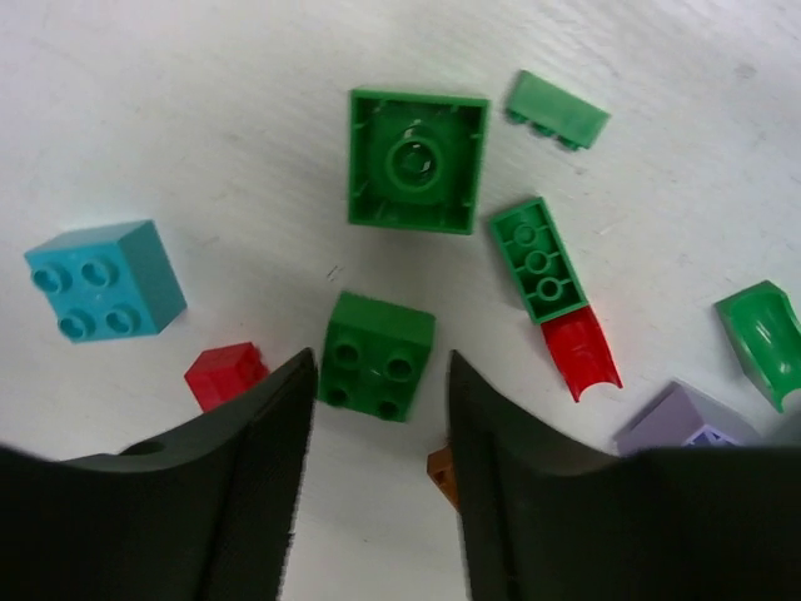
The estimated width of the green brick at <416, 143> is 0.03m.
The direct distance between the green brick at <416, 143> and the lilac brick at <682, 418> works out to 0.12m.
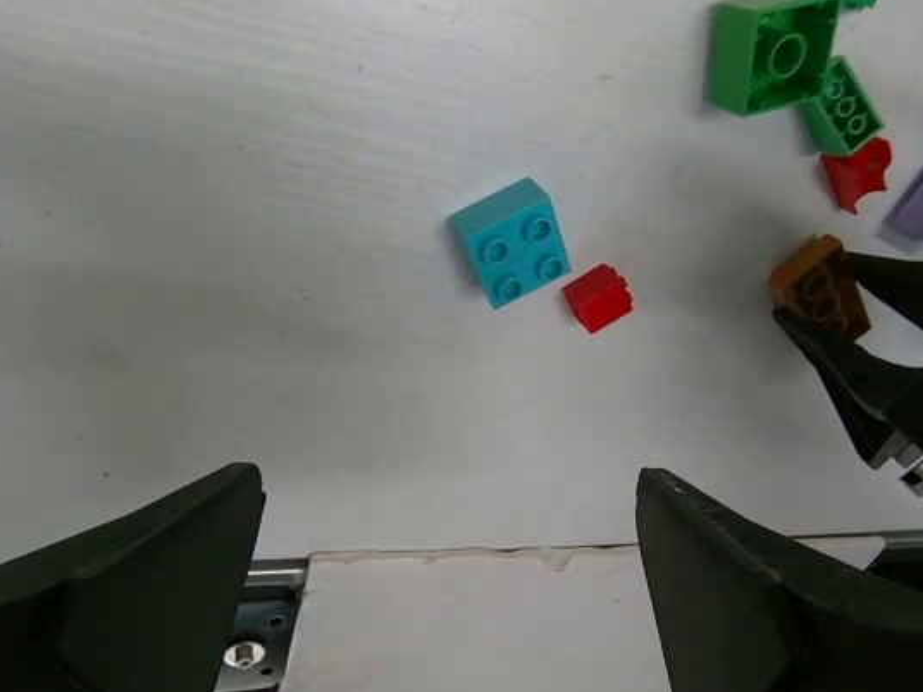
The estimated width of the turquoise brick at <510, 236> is 0.03m.
